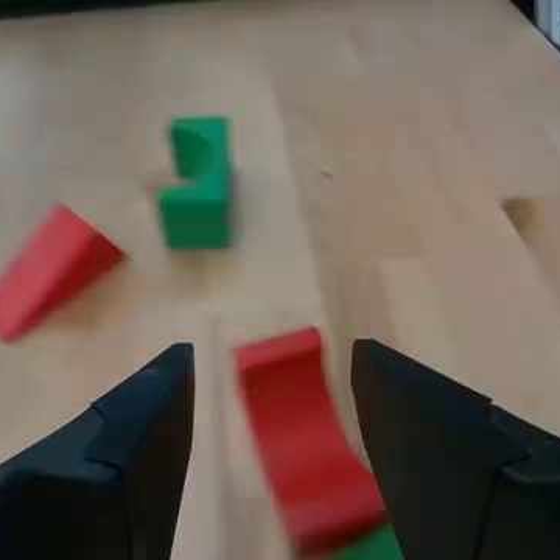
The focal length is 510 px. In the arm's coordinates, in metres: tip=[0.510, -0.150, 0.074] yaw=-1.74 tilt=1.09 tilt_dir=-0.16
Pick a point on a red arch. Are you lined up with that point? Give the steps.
Red arch: at (297, 433)
Spot straight below the gripper: (265, 481)
Error right in the image ~ 0.012 m
Error up in the image ~ 0.015 m
Image right, in the arm's axes = (cos(yaw), sin(yaw)) = (cos(-1.74), sin(-1.74)) = (-0.168, -0.986)
Image up, in the arm's axes = (-sin(yaw), cos(yaw)) = (0.986, -0.168)
Move = error right * image right + error up * image up = 0.012 * (-0.168, -0.986) + 0.015 * (0.986, -0.168) = (0.013, -0.014) m
New position = tip + move = (0.510, -0.150) + (0.013, -0.014) = (0.523, -0.164) m
Distance to move = sqrt(0.013**2 + (-0.014)**2) = 0.019 m
Lined up (within 0.02 m)? 0.019 < 0.02, so yes
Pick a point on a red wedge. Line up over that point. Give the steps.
Red wedge: at (47, 271)
Spot straight below the gripper: (265, 481)
Error right in the image ~ -0.086 m
Error up in the image ~ 0.087 m
Image right, in the arm's axes = (cos(yaw), sin(yaw)) = (cos(-1.74), sin(-1.74)) = (-0.168, -0.986)
Image up, in the arm's axes = (-sin(yaw), cos(yaw)) = (0.986, -0.168)
Move = error right * image right + error up * image up = -0.086 * (-0.168, -0.986) + 0.087 * (0.986, -0.168) = (0.100, 0.070) m
New position = tip + move = (0.510, -0.150) + (0.100, 0.070) = (0.610, -0.080) m
Distance to move = sqrt(0.100**2 + 0.070**2) = 0.122 m
Lined up before the move (within 0.02 m)? 0.122 >= 0.02, so no
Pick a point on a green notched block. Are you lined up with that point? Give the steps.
Green notched block: at (196, 184)
Spot straight below the gripper: (265, 481)
Error right in the image ~ -0.023 m
Error up in the image ~ 0.119 m
Image right, in the arm's axes = (cos(yaw), sin(yaw)) = (cos(-1.74), sin(-1.74)) = (-0.168, -0.986)
Image up, in the arm's axes = (-sin(yaw), cos(yaw)) = (0.986, -0.168)
Move = error right * image right + error up * image up = -0.023 * (-0.168, -0.986) + 0.119 * (0.986, -0.168) = (0.121, 0.003) m
New position = tip + move = (0.510, -0.150) + (0.121, 0.003) = (0.631, -0.147) m
Distance to move = sqrt(0.121**2 + 0.003**2) = 0.121 m
Lined up (within 0.02 m)? 0.121 >= 0.02, so no
